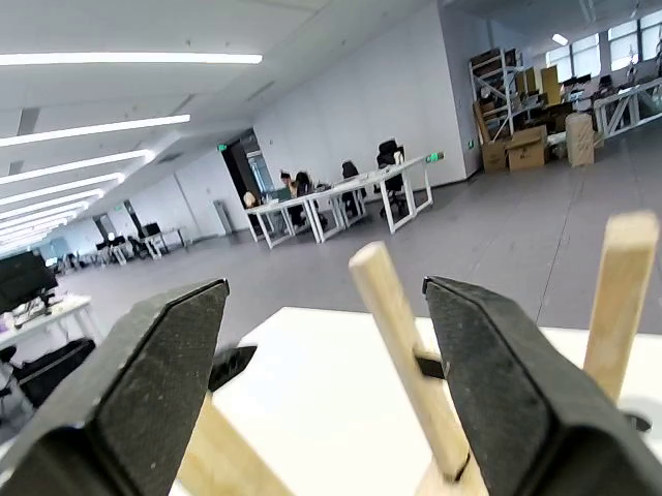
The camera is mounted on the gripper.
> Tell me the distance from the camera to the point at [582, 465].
1.8 inches.
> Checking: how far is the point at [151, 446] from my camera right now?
2.4 inches.
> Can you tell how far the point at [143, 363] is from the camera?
2.4 inches.
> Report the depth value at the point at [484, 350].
2.6 inches.
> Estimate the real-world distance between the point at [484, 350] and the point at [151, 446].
2.8 inches.
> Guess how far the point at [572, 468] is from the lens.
1.9 inches.
